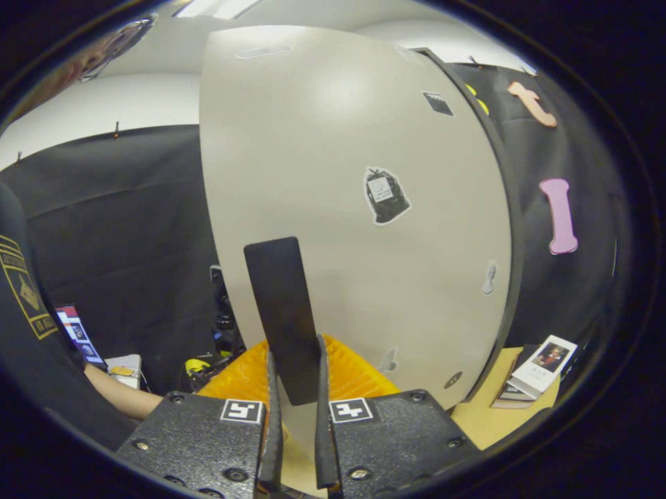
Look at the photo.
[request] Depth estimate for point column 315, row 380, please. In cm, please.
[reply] 11.8
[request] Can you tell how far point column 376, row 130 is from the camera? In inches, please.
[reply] 5.5
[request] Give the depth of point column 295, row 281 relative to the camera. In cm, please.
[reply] 11.6
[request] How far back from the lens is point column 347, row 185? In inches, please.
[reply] 5.5
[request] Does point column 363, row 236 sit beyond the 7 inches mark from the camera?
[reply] no
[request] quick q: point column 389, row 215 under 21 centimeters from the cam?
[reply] yes
